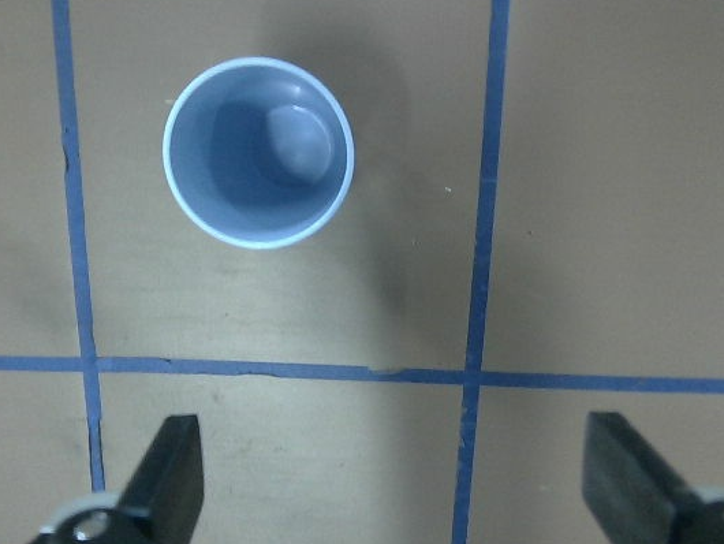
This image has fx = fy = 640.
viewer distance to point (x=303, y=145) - 14 in
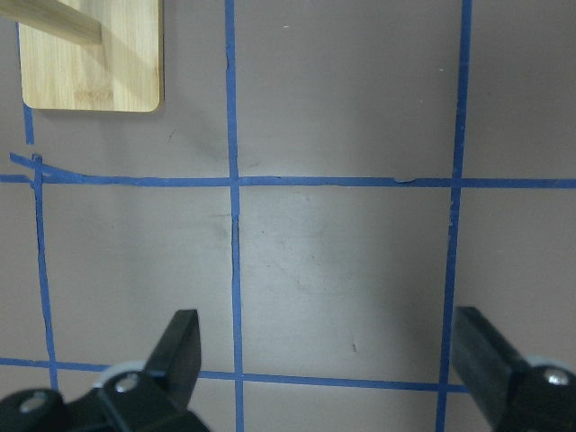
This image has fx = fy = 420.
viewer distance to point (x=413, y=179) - 18 in
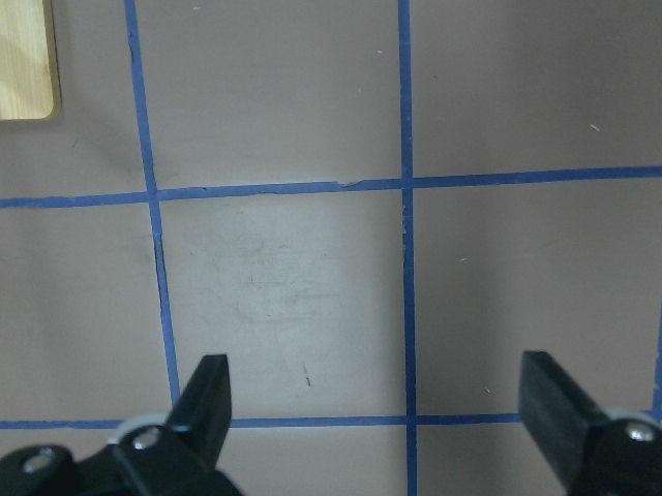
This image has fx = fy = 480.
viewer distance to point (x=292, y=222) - 18 in
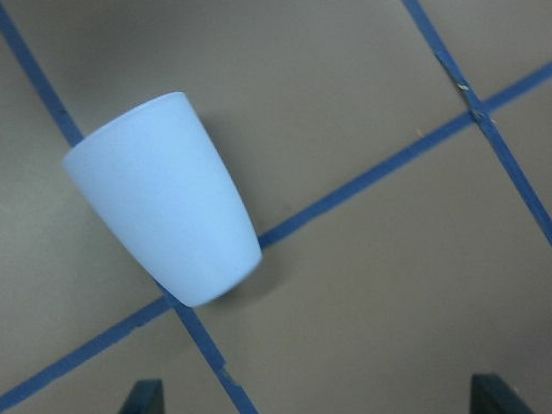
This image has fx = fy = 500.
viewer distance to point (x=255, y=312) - 13 in
